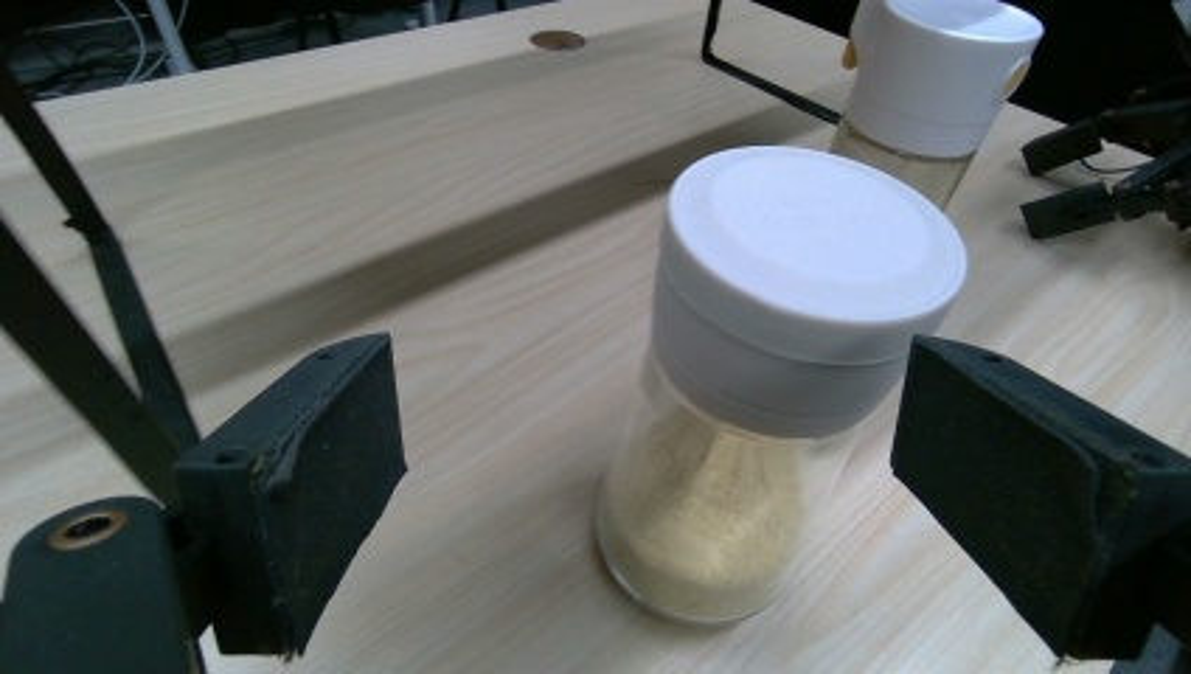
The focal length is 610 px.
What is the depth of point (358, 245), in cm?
30.9
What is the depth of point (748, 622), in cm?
19.0
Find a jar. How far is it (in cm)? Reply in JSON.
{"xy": [776, 388], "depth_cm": 12.0}
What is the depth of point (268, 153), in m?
0.36
